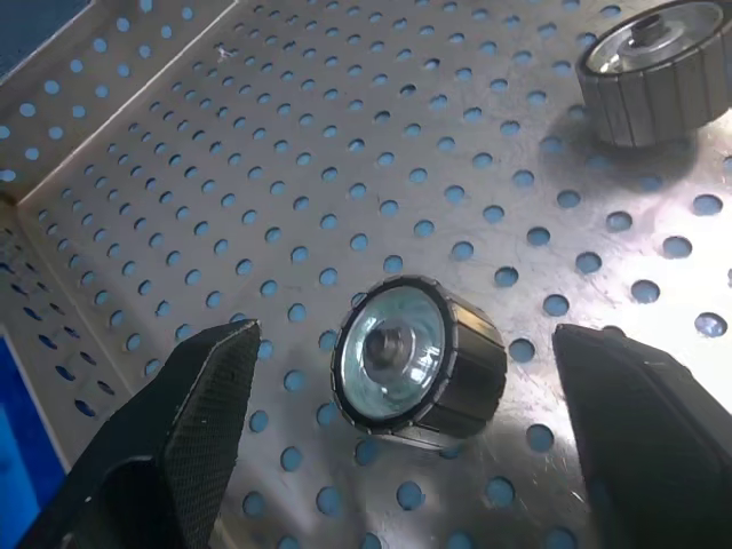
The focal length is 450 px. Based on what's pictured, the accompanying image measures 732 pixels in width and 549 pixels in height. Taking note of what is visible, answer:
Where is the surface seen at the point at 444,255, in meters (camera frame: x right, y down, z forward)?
(0.022, -0.007, 0.135)

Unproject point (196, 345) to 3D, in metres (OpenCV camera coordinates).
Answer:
(-0.032, 0.012, 0.082)

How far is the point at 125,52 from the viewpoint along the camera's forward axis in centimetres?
22.7

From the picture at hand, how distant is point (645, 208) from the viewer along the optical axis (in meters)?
0.122

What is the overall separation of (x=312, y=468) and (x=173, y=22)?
0.236 m

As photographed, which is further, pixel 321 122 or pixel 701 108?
pixel 321 122

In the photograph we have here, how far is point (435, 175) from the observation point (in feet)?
0.492

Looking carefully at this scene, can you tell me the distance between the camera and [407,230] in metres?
0.144

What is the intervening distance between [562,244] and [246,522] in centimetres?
11.4

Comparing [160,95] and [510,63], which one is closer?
[510,63]

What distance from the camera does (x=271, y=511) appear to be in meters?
0.118

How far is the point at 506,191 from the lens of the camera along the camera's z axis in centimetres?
13.8

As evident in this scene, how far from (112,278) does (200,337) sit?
0.386 feet

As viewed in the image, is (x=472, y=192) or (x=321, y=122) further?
(x=321, y=122)

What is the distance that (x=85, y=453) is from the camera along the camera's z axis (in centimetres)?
6.1

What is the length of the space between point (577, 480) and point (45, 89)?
0.268m

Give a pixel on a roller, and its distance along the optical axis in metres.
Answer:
(418, 360), 0.093 metres

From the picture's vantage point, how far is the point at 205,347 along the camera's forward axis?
0.267ft
